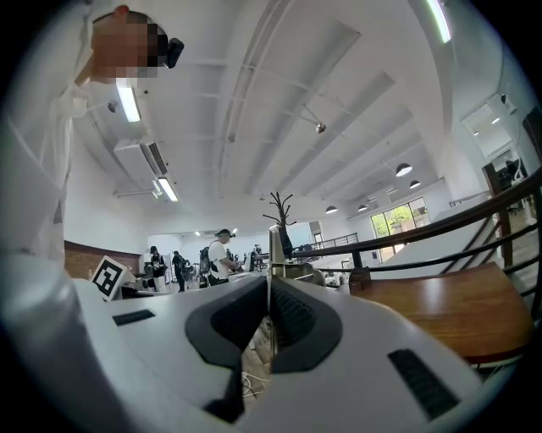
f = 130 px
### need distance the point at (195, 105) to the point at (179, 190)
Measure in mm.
Close to 3207 mm.

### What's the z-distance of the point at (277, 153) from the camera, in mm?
3547 mm.

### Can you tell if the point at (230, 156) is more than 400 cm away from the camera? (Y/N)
N.

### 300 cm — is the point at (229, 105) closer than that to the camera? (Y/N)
Y.

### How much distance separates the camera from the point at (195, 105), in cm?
The camera is 168.2 cm from the point at (195, 105).

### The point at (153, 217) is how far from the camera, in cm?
Roughly 379.4 cm from the viewpoint.

